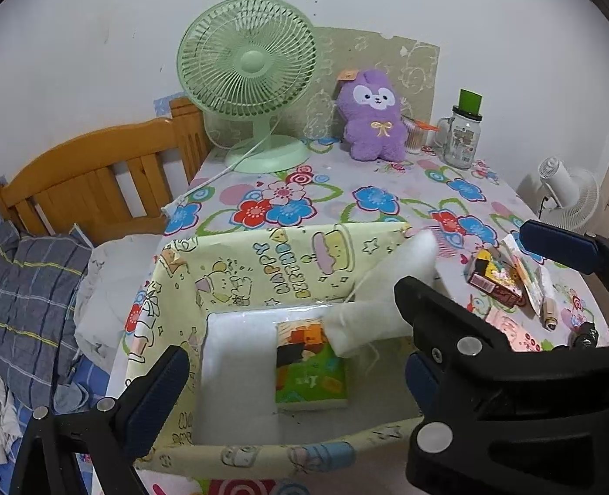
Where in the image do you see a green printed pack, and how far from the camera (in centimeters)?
(310,373), 17.7 centimeters

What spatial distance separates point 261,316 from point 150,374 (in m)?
0.164

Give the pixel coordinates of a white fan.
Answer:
(567, 195)

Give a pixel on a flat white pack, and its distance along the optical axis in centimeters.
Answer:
(236, 360), 21.2 centimeters

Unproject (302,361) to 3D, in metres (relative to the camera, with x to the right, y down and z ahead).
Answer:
(-0.001, 0.083, 0.184)

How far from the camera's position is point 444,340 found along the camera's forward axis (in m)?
0.068

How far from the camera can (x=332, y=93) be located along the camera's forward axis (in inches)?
21.72

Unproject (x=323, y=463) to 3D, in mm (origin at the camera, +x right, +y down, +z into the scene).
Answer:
(9, 88, 84)

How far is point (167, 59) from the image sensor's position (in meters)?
0.438

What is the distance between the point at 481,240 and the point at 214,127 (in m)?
0.608

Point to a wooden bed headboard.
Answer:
(101, 177)

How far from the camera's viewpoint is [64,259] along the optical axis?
0.541m

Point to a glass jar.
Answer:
(462, 135)

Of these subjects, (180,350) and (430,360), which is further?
(180,350)

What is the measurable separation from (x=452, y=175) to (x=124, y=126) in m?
0.773

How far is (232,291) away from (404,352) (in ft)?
0.526

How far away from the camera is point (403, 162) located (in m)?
0.527

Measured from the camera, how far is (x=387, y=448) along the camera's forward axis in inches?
3.50

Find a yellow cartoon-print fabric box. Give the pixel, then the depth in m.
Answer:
(292, 264), 0.213 m

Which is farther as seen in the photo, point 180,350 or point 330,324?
point 330,324

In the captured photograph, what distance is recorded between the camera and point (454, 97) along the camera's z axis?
0.546 meters

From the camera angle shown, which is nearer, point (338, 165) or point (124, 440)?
point (124, 440)

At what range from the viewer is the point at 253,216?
37.9 centimetres
